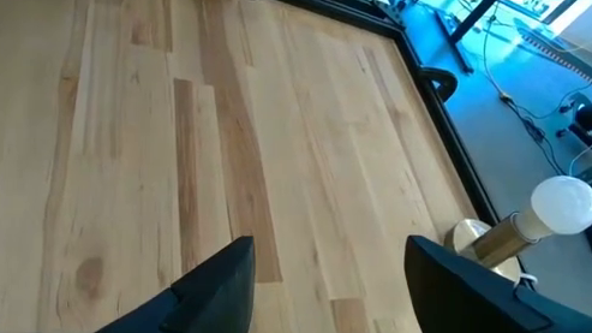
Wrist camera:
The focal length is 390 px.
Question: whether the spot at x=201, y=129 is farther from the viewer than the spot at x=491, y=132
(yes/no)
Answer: No

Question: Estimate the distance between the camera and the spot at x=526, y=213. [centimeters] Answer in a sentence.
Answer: The camera is 40.8 cm from the spot at x=526, y=213.

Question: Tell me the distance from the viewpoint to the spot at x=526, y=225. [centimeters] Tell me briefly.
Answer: Approximately 40.7 cm.

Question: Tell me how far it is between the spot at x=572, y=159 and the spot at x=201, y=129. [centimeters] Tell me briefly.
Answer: Roughly 351.9 cm.

